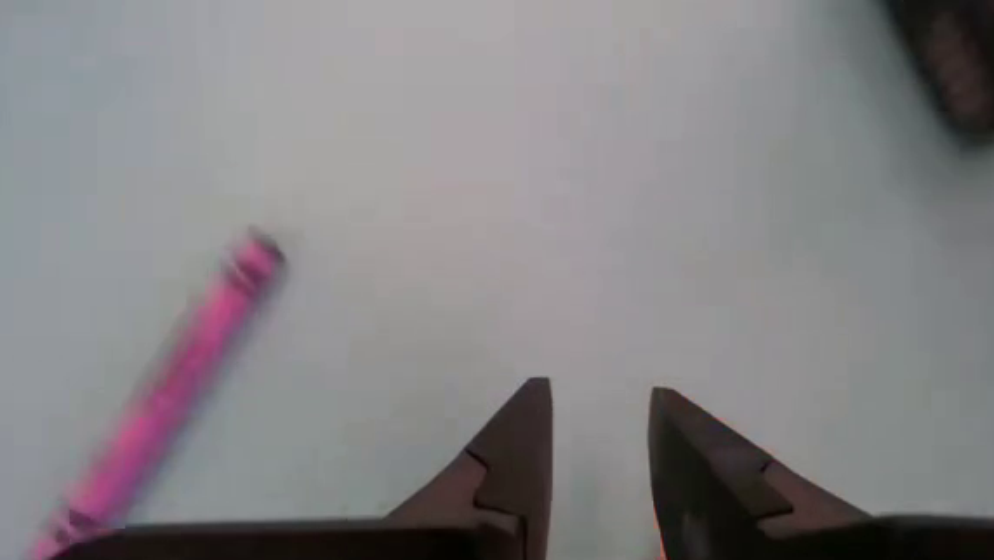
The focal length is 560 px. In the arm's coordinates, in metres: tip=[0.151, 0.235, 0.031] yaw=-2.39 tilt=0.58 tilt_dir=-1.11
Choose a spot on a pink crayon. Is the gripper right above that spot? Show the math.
Pink crayon: at (99, 498)
Spot straight below the gripper: (563, 414)
Offset right in the image ≈ -0.104 m
Offset up in the image ≈ -0.019 m
Image right, in the arm's axes = (cos(yaw), sin(yaw)) = (cos(-2.39), sin(-2.39)) = (-0.731, -0.683)
Image up, in the arm's axes = (-sin(yaw), cos(yaw)) = (0.683, -0.731)
Move = offset right × image right + offset up × image up = -0.104 × (-0.731, -0.683) + (-0.019) × (0.683, -0.731) = (0.063, 0.085) m
New position = tip + move = (0.151, 0.235) + (0.063, 0.085) = (0.214, 0.320) m
Distance to move = √(0.063² + 0.085²) = 0.106 m
Lined up (within 0.02 m)? 0.106 ≥ 0.02, so no
